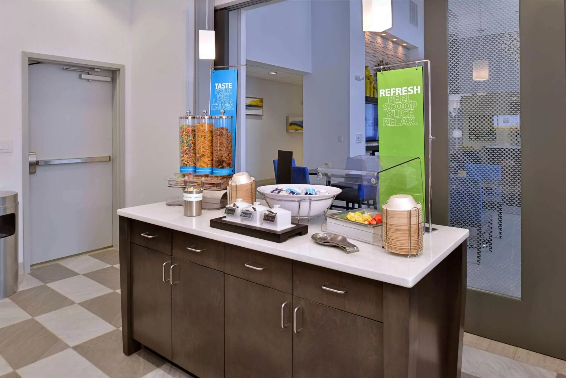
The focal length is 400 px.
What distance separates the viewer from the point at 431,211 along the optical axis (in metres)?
2.32

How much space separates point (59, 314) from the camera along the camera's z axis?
2980 millimetres

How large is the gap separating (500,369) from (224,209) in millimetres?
1819

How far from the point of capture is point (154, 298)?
7.27 feet

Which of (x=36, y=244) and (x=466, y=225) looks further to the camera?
(x=36, y=244)

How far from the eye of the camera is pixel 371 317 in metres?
1.38

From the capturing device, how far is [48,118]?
161 inches

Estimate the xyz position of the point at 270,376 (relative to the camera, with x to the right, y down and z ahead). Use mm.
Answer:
(-54, 800, 1694)

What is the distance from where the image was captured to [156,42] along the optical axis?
13.9ft

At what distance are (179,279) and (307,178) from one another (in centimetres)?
303

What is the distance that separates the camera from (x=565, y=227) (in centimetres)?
234

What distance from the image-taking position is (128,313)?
7.79 ft

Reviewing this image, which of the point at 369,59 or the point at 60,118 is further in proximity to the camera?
the point at 369,59

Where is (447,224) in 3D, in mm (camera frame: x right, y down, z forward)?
(1143, 250, 2764)

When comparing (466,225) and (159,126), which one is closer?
(466,225)

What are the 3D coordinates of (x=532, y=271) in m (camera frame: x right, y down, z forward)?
(1.54, 0.51, 2.46)

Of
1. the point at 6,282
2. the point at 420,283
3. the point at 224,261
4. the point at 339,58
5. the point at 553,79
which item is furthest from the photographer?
the point at 339,58

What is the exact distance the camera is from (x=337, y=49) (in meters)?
6.36

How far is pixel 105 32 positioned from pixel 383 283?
4.26 meters

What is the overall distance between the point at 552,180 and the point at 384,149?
3.65 ft

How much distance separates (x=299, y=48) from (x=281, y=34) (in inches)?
17.4

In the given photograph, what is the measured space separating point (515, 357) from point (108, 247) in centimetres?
420

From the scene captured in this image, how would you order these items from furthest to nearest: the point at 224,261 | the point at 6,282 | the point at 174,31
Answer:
the point at 174,31 → the point at 6,282 → the point at 224,261
